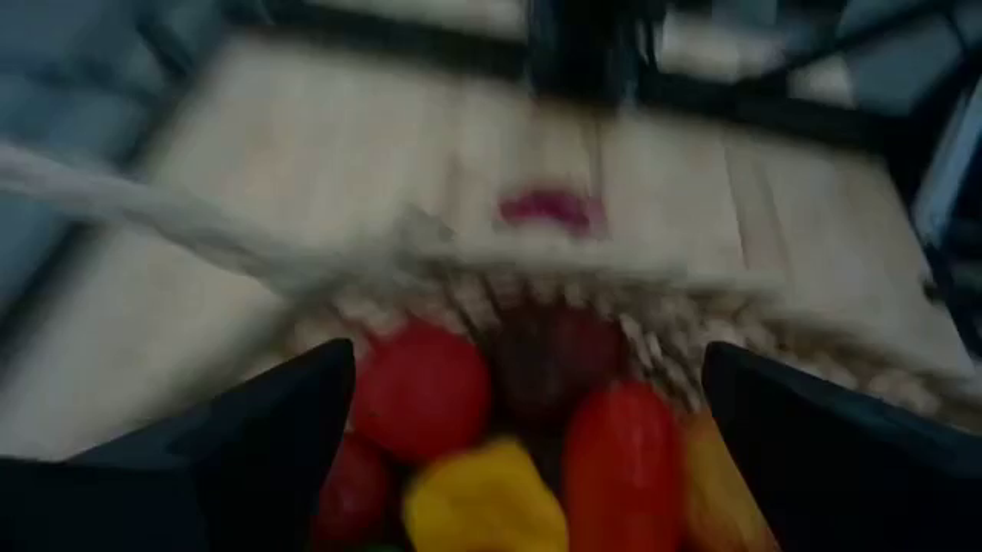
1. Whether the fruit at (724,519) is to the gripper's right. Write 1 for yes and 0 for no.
1
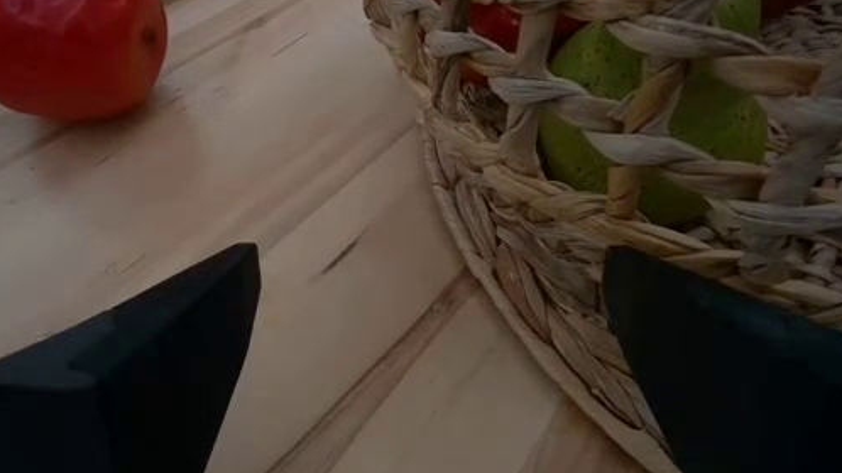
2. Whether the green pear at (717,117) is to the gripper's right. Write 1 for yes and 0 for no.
1
